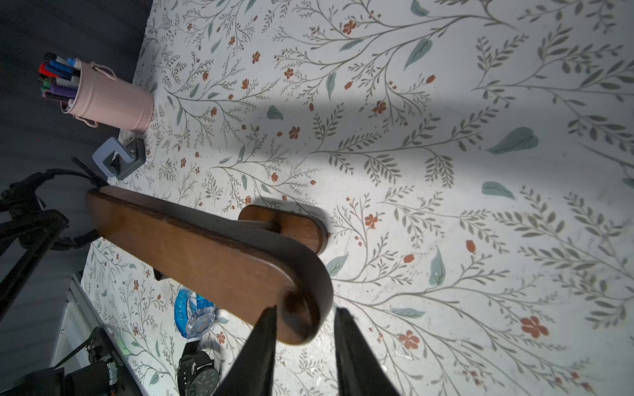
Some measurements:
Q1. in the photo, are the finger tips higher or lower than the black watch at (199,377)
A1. In the photo, the finger tips appear higher than the black watch at (199,377).

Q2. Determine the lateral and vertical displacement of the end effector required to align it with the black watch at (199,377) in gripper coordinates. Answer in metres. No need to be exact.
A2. You'd move 0.14 metres to the left and 0.24 metres down.

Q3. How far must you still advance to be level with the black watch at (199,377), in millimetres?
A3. About 95 millimetres along the axis.

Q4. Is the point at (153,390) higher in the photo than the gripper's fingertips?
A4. No.

